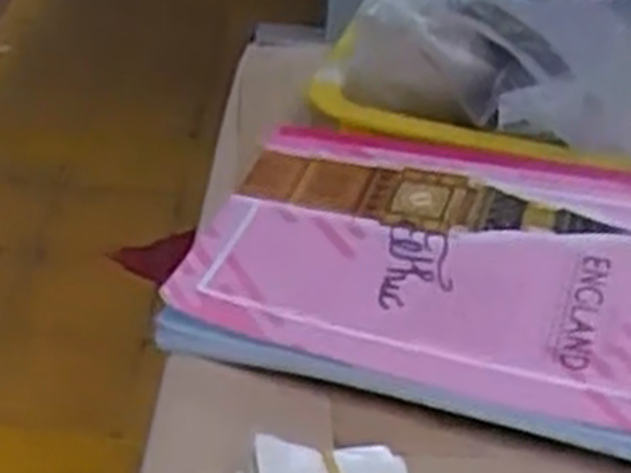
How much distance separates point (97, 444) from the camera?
1421mm

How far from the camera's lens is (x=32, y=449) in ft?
4.658

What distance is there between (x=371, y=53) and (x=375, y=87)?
21mm

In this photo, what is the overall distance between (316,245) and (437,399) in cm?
10.1

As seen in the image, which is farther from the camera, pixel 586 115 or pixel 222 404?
pixel 586 115

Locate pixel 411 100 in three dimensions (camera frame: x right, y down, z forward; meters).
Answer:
(0.052, -0.074, 0.655)

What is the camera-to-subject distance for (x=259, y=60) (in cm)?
72.9

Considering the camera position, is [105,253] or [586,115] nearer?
[586,115]

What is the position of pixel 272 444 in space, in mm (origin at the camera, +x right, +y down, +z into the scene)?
(-16, 77, 447)

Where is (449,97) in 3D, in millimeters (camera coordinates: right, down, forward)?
(72, -75, 642)

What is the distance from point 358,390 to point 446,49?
0.201 m

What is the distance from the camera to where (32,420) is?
1453 millimetres

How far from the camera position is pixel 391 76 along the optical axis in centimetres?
65.5

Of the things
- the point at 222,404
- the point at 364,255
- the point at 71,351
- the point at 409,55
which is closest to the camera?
the point at 222,404

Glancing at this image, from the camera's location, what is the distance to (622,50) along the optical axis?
0.597 metres

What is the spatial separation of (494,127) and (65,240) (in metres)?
1.174

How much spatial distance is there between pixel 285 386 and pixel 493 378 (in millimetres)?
88

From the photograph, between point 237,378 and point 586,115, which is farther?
point 586,115

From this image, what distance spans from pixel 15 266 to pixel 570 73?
1225 millimetres

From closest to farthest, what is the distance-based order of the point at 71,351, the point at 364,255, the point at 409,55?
1. the point at 364,255
2. the point at 409,55
3. the point at 71,351

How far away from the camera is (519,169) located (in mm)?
605

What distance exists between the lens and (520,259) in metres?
0.557

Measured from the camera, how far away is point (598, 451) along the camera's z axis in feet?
1.614
